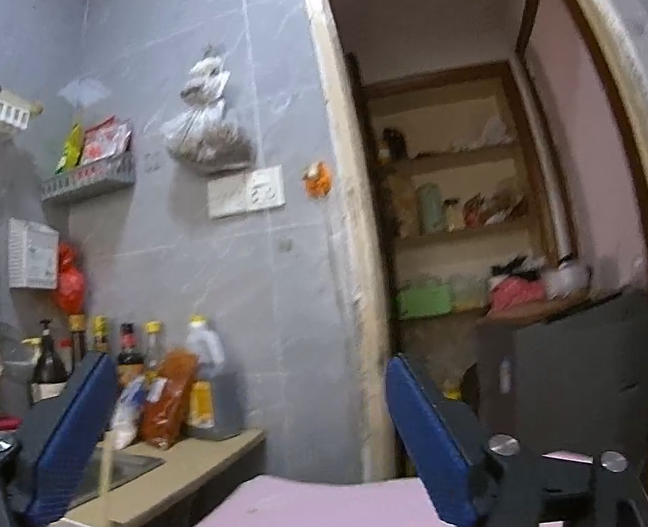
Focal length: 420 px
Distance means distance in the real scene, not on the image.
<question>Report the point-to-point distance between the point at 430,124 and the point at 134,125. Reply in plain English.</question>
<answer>The real-world distance between the point at 430,124 and the point at 134,125 is approximately 1645 mm.</answer>
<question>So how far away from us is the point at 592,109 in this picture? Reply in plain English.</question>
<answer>The range from the camera to the point at 592,109 is 1238 mm.</answer>
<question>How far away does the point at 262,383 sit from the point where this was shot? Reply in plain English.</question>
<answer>The depth at the point at 262,383 is 854 mm.</answer>
